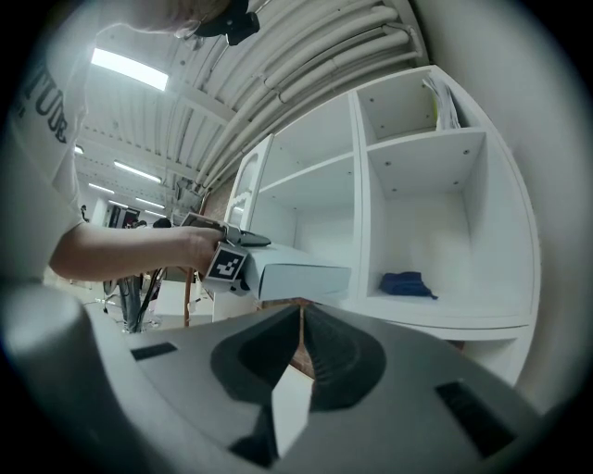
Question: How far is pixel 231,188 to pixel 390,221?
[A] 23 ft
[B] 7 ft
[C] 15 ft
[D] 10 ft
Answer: B

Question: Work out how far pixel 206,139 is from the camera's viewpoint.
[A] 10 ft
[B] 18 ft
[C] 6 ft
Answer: C

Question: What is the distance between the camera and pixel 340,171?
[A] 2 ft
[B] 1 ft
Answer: B

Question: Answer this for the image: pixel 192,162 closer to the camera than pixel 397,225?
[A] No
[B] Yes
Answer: A

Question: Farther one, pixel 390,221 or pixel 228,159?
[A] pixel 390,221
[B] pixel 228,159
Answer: B

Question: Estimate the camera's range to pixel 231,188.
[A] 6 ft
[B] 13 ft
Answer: A

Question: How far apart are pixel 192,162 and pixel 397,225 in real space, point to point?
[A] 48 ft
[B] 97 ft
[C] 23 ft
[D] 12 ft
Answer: D

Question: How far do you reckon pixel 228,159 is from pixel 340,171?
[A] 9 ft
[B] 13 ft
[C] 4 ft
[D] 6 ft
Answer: D

